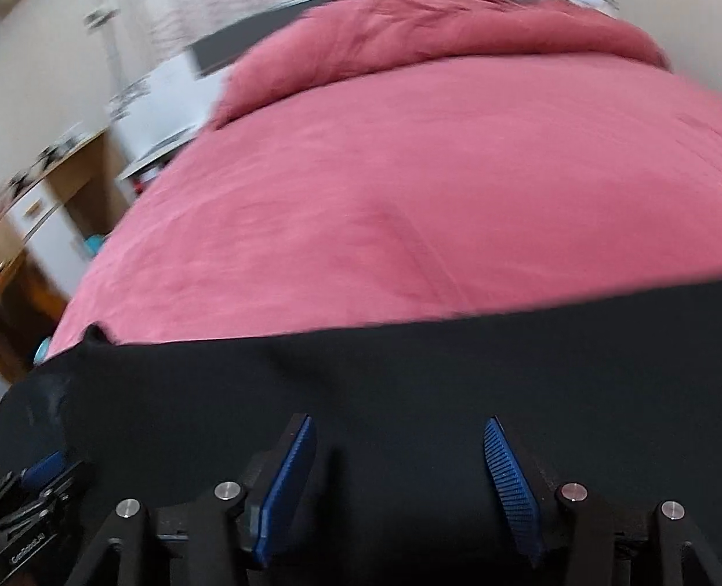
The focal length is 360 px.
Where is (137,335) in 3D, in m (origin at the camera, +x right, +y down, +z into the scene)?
(-0.204, 0.033, 0.278)

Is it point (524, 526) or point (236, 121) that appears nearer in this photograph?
point (524, 526)

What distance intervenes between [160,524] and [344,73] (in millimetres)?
1114

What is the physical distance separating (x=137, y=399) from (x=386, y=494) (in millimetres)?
161

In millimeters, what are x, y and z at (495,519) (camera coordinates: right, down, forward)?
(45, 77, 99)

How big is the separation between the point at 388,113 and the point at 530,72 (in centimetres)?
40.4

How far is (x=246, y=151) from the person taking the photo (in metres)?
0.599

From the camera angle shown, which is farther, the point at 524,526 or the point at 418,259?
the point at 418,259

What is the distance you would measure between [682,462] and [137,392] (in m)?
0.290

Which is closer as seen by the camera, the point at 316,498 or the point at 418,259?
the point at 316,498

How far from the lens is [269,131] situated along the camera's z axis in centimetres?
66.0

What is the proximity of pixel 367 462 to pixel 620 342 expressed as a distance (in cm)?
13.5

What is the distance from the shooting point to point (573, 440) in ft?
0.384

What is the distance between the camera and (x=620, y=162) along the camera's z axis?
0.921 ft

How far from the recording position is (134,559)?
0.046 meters

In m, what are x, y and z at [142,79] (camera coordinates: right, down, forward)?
(-1.165, -1.132, 1.365)

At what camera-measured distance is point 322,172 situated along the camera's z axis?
394 millimetres

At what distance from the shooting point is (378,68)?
0.912 meters

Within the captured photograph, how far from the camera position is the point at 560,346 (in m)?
0.151

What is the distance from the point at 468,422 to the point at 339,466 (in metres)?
0.054

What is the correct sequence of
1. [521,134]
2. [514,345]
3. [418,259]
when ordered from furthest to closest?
1. [521,134]
2. [418,259]
3. [514,345]

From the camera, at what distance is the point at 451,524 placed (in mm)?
102

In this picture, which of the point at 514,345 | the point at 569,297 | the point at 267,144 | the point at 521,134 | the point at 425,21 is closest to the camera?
the point at 514,345
